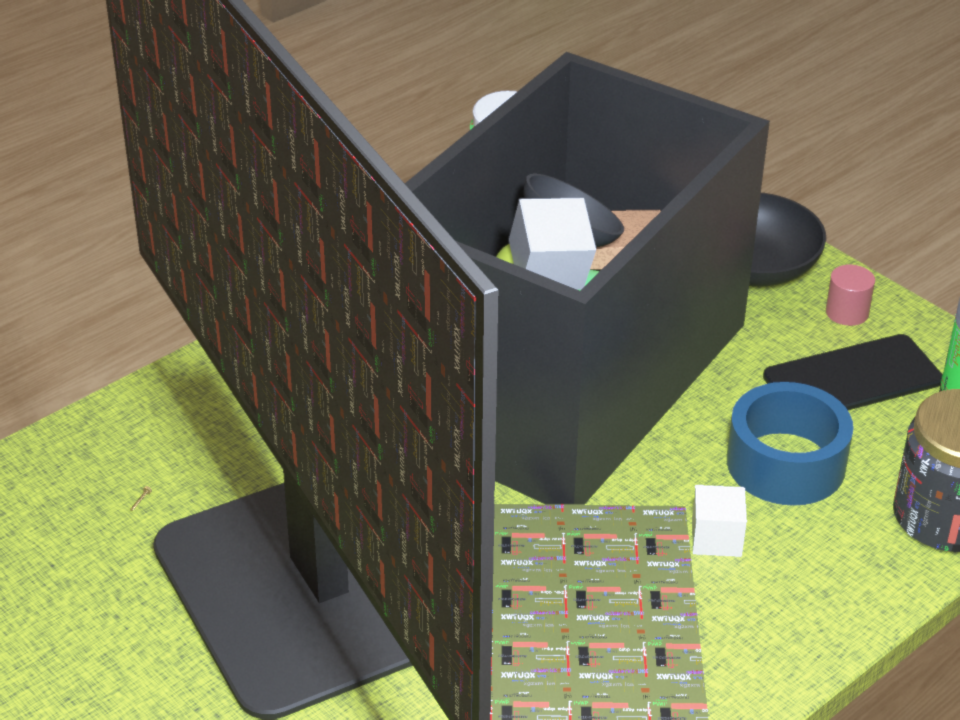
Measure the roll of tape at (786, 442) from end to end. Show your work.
Actual span ≈ 9.6 cm
Edges: (729, 433), (848, 453)
Span in pixels = sqrt((848 - 729)^2 + (453 - 433)^2) = 121 px
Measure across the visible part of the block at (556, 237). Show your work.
Actual span ≈ 7.0 cm
Edges: (513, 226), (595, 248)
Span in pixels = sqrt((595 - 513)^2 + (248 - 226)^2) = 85 px
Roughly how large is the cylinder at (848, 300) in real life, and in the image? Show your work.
Actual span ≈ 5.5 cm
Edges: (845, 324), (855, 265)
Span in pixels = sqrt((855 - 845)^2 + (324 - 265)^2) = 60 px
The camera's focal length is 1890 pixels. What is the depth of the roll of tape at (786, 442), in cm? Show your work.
Distance from the camera = focal length * actual span / span in pixels = 1890 * 9.6 / 121 = 150.0 cm
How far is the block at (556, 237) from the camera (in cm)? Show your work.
Distance from the camera = focal length * actual span / span in pixels = 1890 * 7.0 / 85 = 155.6 cm
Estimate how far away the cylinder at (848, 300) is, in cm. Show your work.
Distance from the camera = focal length * actual span / span in pixels = 1890 * 5.5 / 60 = 173.2 cm
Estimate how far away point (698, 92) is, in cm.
337.1
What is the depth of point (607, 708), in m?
1.36
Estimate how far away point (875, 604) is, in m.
1.46
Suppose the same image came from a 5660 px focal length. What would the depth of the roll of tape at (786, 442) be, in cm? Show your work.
Distance from the camera = focal length * actual span / span in pixels = 5660 * 9.6 / 121 = 449.1 cm
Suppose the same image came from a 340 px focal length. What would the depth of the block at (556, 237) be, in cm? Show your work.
Distance from the camera = focal length * actual span / span in pixels = 340 * 7.0 / 85 = 28.0 cm
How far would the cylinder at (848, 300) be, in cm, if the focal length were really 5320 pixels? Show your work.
Distance from the camera = focal length * actual span / span in pixels = 5320 * 5.5 / 60 = 487.7 cm
